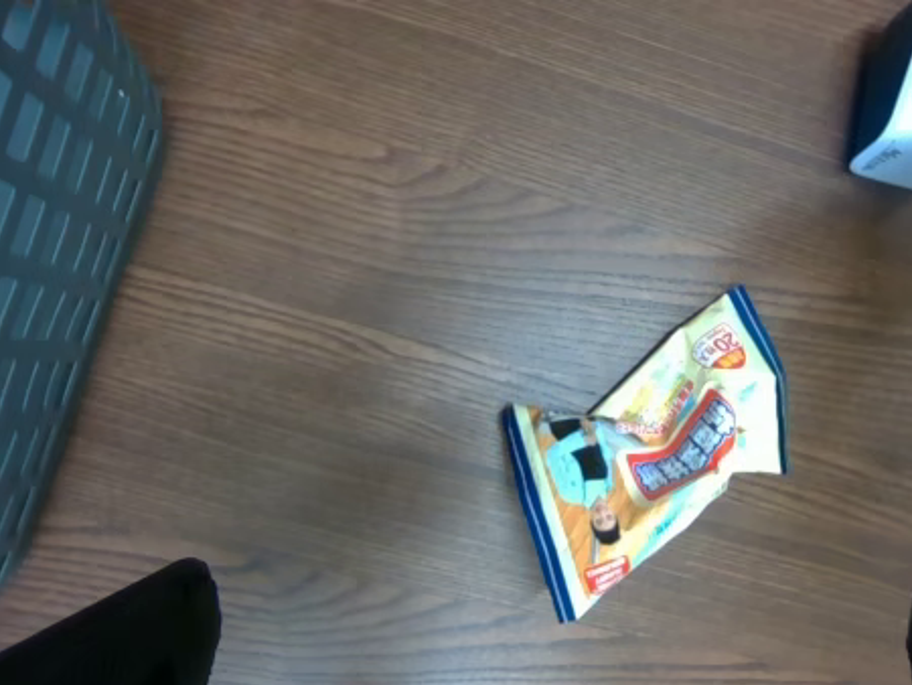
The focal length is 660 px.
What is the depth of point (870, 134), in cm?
47.2
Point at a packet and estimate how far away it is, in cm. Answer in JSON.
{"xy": [625, 467], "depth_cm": 41.6}
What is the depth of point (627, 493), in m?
0.404
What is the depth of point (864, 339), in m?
0.500
